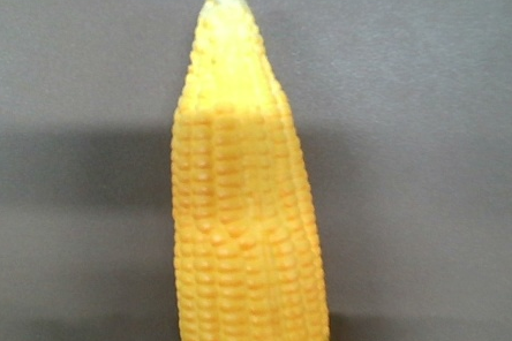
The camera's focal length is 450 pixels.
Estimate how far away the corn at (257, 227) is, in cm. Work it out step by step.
Actual size ~ 4.4 cm
Endpoints: (175, 234), (315, 223)
Apparent size = sqrt((315 - 175)**2 + (234 - 223)**2) = 140 px
Depth = focal length * actual size / apparent size = 450 * 4.4 / 140 = 14.1 cm
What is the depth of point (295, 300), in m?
0.134
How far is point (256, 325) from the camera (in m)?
0.132
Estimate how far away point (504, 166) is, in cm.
15.7
